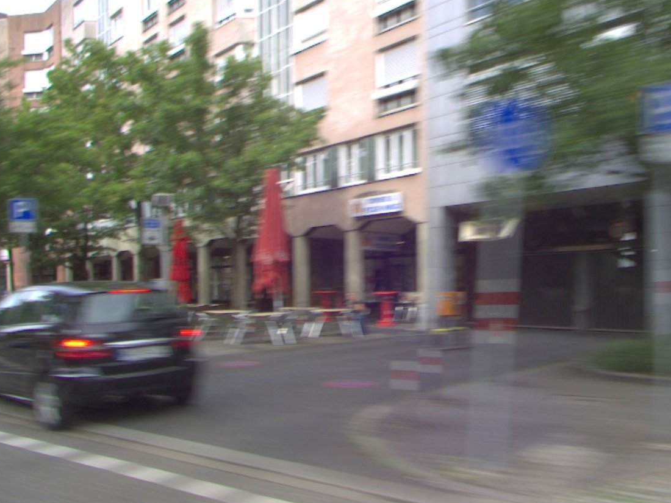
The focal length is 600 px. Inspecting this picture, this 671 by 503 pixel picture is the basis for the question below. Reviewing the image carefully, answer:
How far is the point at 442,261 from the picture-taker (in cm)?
1811

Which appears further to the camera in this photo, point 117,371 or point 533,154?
point 117,371

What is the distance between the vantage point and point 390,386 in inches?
356

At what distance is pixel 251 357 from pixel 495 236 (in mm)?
10610

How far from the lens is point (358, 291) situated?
21.4 metres

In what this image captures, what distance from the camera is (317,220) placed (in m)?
23.2

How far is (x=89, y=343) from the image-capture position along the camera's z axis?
6.78 m

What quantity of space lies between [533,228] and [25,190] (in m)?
16.0

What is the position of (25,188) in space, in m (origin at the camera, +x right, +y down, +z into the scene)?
(-7.26, -1.41, 15.22)

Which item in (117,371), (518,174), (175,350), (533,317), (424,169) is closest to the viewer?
(518,174)

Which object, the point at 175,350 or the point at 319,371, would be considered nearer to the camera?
the point at 175,350

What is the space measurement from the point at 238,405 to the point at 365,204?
44.7 feet

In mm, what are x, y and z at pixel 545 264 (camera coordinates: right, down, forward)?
(7996, 446, 22107)

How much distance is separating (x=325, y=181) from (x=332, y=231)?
6.35 ft

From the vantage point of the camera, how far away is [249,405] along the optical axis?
787 centimetres

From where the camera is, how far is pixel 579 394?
25.4 feet

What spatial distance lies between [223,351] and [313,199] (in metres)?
10.6

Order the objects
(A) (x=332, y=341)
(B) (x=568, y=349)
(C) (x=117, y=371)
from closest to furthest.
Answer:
(C) (x=117, y=371) → (B) (x=568, y=349) → (A) (x=332, y=341)

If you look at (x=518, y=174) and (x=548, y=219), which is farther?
(x=548, y=219)

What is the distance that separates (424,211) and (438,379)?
33.2 feet

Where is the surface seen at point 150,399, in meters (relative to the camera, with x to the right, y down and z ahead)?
(-2.51, 1.96, 8.42)

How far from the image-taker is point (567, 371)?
9.79 metres

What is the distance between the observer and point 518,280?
63.5ft
